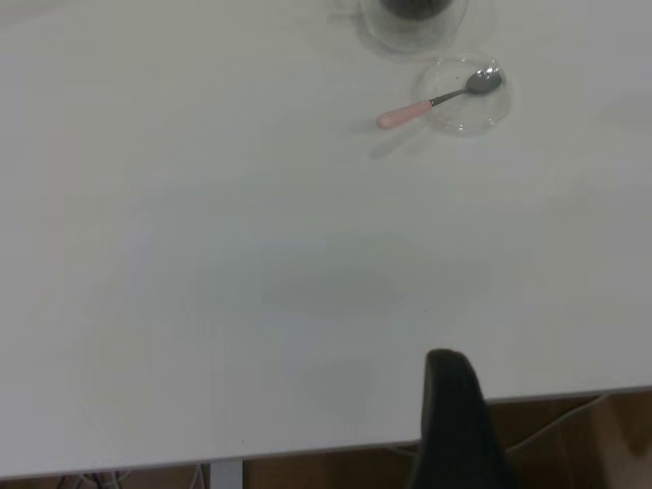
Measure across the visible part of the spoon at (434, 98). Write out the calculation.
Actual span ~ 12.7 cm
Edge pixels: (377, 120), (500, 75)
Apparent span = sqrt((500 - 377)**2 + (120 - 75)**2) = 131 px
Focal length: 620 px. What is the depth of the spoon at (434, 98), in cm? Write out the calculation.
Depth = focal length * actual span / apparent span = 620 * 12.7 / 131 = 60.1 cm
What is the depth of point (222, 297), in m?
0.504
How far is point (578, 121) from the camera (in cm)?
56.2
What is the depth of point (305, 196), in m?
0.541
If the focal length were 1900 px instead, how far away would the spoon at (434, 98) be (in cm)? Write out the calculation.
Depth = focal length * actual span / apparent span = 1900 * 12.7 / 131 = 184.2 cm
